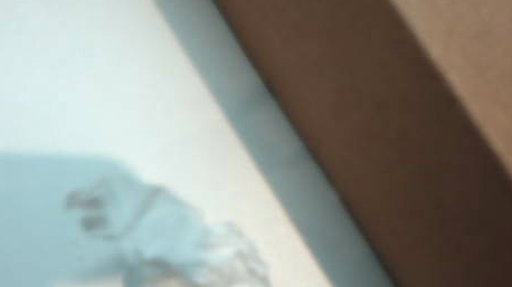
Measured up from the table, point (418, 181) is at 0.04 metres.
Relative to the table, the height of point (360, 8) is 0.05 metres.
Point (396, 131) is 0.04 metres above the table.
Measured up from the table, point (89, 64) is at 0.00 metres.
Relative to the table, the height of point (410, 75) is 0.05 metres.
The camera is 0.11 metres above the table.
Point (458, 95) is 0.06 metres above the table.
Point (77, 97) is 0.00 metres above the table.
